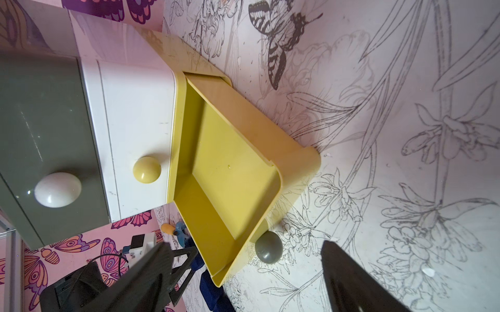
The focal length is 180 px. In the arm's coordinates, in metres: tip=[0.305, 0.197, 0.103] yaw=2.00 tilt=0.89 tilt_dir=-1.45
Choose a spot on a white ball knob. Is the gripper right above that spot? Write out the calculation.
White ball knob: pixel (58, 190)
Going straight down, the gripper lands at: (329, 197)
Gap right in the picture ≈ -0.146 m
Gap up in the picture ≈ 0.008 m
Picture right, in the arm's axes = (cos(yaw), sin(yaw)) = (cos(2.00), sin(2.00)) = (-0.416, 0.909)
Picture up, in the arm's axes = (-sin(yaw), cos(yaw)) = (-0.909, -0.416)
Move = gap right × picture right + gap up × picture up = -0.146 × (-0.416, 0.909) + 0.008 × (-0.909, -0.416) = (0.053, -0.136) m
Goal = tip + move = (0.305, 0.197) + (0.053, -0.136) = (0.358, 0.061) m
Distance to move = √(0.053² + (-0.136)²) = 0.146 m
Lined up (within 0.02 m)? 0.146 ≥ 0.02, so no
